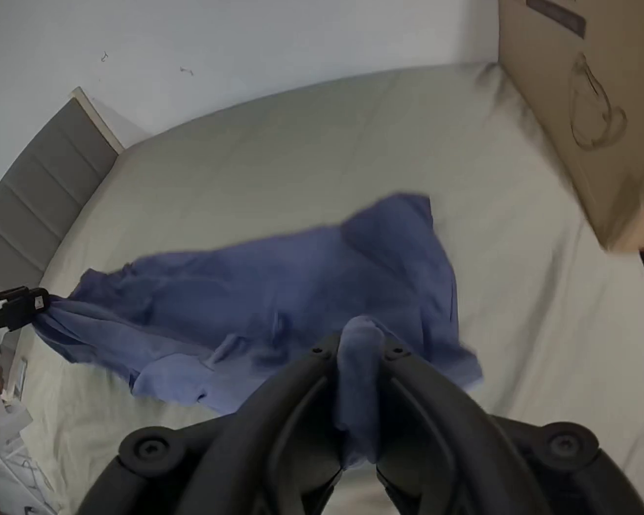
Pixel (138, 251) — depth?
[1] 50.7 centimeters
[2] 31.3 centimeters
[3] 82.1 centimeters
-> [1]
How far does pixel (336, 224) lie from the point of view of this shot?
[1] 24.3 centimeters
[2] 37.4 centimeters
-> [2]
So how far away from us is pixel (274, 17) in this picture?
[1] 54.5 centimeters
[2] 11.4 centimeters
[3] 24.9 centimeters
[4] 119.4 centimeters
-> [1]
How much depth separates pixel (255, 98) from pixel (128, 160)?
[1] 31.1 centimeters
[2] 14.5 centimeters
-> [2]
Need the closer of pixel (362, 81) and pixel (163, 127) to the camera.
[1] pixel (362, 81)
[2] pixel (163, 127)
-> [1]
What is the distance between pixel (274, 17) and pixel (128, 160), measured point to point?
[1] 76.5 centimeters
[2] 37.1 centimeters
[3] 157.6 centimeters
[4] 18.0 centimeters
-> [1]
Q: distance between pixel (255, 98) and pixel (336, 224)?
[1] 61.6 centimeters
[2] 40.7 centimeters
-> [1]
